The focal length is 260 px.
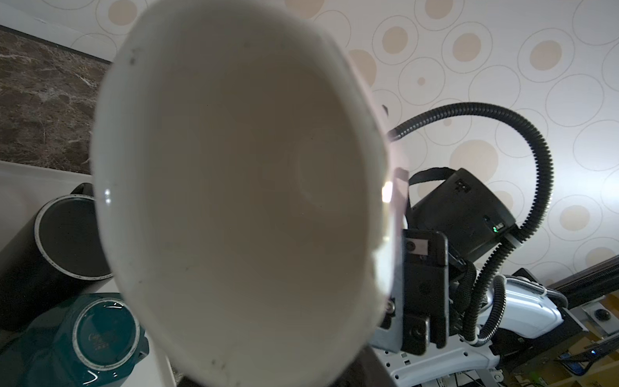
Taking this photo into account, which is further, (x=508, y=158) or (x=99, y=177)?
(x=508, y=158)

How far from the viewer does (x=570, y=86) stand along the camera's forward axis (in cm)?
63.9

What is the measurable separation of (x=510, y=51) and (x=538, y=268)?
19.38 inches

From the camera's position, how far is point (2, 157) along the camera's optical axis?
0.870ft

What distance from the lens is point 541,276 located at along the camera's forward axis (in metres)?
0.71

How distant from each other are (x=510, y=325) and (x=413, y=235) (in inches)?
11.78

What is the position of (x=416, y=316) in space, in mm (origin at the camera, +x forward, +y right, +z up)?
(163, 62, -67)

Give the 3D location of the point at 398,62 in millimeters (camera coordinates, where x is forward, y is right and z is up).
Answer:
(667, 214, 301)

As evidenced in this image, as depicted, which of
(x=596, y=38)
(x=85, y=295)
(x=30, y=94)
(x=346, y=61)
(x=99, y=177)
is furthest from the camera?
(x=596, y=38)

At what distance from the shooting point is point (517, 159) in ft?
2.21

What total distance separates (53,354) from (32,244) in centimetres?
7.9

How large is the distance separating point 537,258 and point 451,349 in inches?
17.78

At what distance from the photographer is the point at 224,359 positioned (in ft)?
0.22

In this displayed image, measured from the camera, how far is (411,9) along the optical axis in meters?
0.64

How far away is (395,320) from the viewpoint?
0.515ft

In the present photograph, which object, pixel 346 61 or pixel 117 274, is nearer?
pixel 346 61

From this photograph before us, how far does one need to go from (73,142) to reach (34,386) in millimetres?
327

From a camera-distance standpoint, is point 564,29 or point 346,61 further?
point 564,29

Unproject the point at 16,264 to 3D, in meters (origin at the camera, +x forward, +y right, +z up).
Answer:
(0.181, -0.226, -0.051)

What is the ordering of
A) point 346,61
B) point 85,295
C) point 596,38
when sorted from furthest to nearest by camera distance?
point 596,38 → point 85,295 → point 346,61

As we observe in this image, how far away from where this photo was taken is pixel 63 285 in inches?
7.34

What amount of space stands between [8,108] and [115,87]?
0.42 meters

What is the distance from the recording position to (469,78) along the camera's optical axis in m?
0.66
